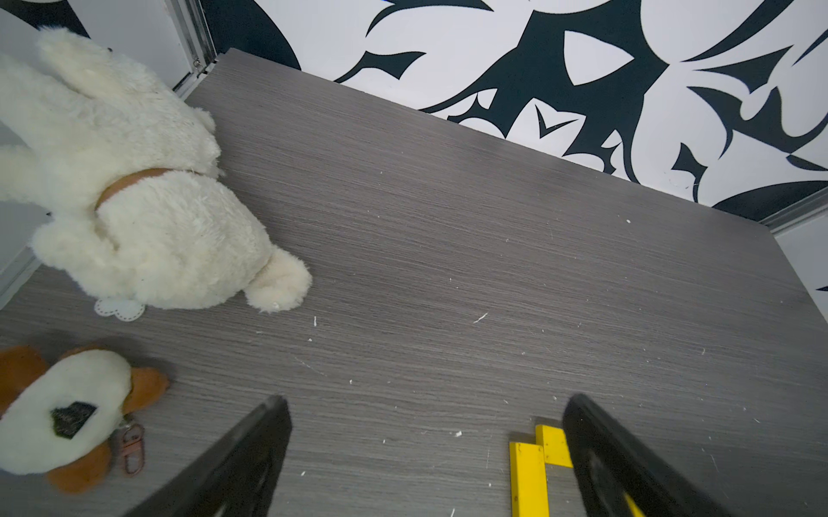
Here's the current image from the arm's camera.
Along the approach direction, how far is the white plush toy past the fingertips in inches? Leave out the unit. 4.9
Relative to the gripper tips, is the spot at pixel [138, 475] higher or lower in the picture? lower
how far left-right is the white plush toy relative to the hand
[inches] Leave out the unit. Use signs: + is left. +7.4
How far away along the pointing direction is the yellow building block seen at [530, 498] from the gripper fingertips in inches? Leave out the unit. 2.9
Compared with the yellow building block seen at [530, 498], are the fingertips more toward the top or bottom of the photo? top
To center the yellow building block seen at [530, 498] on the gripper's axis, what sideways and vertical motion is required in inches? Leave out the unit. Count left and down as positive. [-3.9, +8.4]
